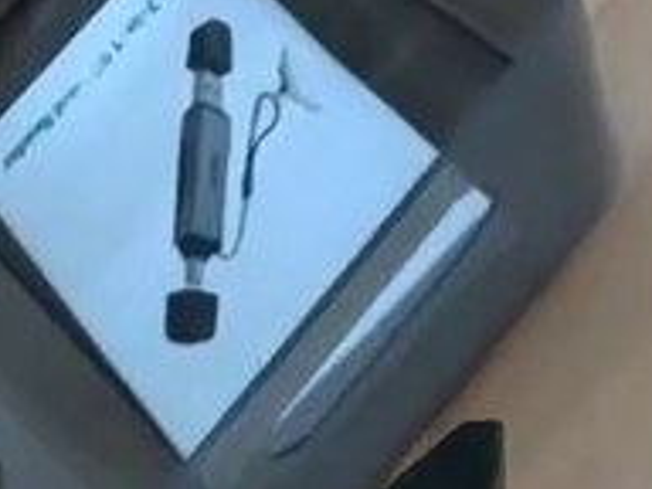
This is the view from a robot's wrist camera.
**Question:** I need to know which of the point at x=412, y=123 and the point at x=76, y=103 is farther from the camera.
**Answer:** the point at x=76, y=103

